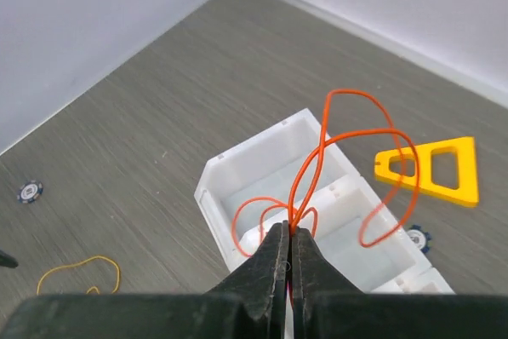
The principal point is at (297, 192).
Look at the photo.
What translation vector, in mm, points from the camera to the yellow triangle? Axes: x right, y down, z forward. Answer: (199, 4, 443)
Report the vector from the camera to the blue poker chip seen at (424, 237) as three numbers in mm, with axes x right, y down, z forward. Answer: (152, 54, 440)
